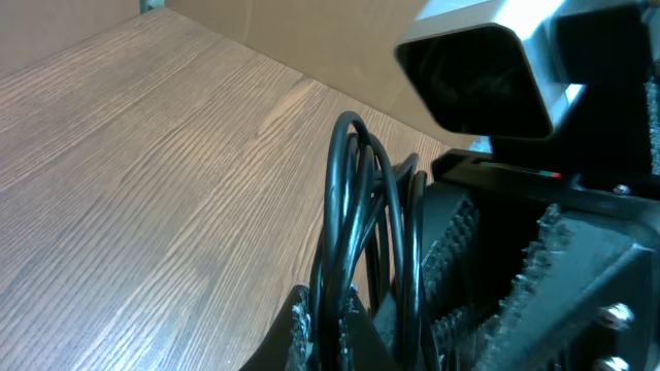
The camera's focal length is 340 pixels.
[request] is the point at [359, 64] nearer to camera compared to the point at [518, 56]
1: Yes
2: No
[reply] 2: No
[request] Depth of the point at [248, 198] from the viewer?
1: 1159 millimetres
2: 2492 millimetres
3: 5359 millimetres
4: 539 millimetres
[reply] 4: 539 millimetres
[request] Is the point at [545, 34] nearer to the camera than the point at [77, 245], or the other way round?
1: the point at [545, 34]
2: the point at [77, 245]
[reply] 1: the point at [545, 34]
